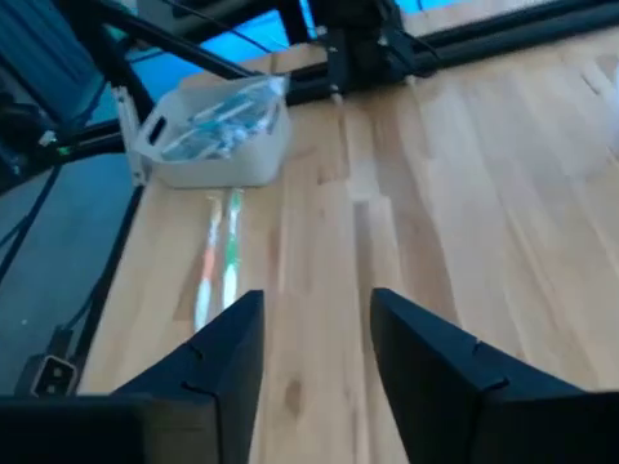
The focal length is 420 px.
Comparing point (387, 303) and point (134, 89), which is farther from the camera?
point (134, 89)

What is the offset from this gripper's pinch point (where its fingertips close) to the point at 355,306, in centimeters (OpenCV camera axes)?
(4.1, 5.5, 31.0)

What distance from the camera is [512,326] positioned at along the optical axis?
14.48 inches

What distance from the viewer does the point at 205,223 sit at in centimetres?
54.7

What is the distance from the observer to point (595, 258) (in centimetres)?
38.5

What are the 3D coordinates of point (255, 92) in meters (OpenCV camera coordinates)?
(-0.069, -0.179, 0.531)

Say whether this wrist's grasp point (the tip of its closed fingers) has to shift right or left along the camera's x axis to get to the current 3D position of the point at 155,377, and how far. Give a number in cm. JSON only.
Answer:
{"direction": "left", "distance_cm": 2.7}

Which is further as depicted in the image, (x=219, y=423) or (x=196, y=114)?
(x=196, y=114)

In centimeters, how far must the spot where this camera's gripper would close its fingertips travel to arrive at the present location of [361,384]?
28.8

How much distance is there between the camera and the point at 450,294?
40.0 cm

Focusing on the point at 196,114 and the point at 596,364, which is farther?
the point at 196,114

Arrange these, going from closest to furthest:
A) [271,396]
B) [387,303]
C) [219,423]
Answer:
[219,423] → [387,303] → [271,396]

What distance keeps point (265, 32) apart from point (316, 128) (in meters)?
0.372

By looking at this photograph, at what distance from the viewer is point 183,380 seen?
60 mm

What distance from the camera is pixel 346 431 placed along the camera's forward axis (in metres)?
0.350

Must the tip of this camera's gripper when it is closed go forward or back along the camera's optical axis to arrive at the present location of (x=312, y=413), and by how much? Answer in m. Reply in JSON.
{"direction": "forward", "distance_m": 0.256}

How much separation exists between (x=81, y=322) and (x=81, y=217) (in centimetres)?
177.2

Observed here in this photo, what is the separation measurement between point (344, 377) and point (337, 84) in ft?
1.366

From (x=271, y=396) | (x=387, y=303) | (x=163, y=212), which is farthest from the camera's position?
(x=163, y=212)

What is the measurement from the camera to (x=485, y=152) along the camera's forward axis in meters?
0.493

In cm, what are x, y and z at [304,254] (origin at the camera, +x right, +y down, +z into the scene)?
(-0.6, 2.5, 47.3)

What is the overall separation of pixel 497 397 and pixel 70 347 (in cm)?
52.5

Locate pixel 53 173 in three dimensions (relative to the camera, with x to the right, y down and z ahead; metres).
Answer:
(-1.512, -0.347, 2.362)

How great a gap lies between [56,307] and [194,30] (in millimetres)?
1412

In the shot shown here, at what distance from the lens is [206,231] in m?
0.537

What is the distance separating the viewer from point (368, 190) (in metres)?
0.508

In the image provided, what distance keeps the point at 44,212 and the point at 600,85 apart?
243.4 cm
